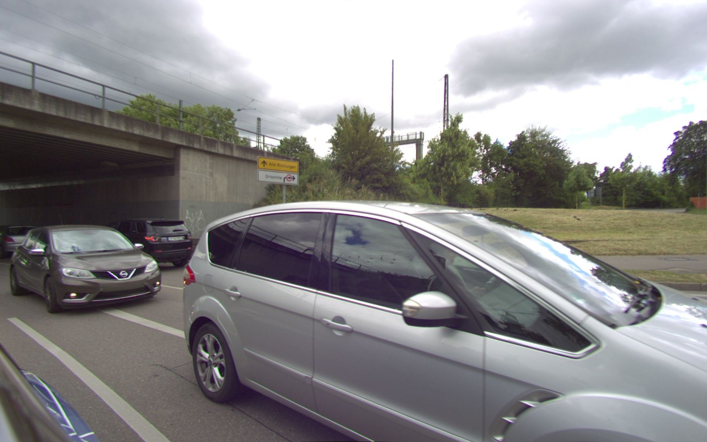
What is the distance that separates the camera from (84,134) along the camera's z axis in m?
15.0

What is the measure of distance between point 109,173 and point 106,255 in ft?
57.2

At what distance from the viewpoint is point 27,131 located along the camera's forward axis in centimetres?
1345

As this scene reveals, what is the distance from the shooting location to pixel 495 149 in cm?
5118

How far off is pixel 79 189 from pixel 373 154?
62.0 ft

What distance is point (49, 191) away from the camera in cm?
2488

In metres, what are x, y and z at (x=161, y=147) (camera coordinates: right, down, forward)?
(-9.17, -3.47, 18.01)

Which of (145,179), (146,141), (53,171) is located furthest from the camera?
(53,171)

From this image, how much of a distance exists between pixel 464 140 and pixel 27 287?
57.8ft

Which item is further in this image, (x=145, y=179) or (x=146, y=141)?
(x=145, y=179)

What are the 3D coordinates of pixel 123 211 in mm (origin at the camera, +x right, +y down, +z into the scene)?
(-12640, -435, 20692)

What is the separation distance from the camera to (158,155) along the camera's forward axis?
58.5 feet

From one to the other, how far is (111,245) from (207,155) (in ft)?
39.2

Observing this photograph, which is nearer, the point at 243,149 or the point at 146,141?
the point at 146,141

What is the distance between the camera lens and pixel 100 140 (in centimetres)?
1558

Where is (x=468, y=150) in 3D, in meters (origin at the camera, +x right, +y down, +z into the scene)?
(5.88, -3.26, 17.90)

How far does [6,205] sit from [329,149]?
25.3 meters

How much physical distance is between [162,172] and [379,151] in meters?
13.4

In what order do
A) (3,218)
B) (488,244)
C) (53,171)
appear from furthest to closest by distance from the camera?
(3,218) > (53,171) > (488,244)

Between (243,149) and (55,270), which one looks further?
(243,149)

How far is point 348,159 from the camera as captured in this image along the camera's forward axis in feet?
88.2

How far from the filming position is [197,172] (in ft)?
63.1

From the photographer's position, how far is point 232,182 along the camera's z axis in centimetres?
2118
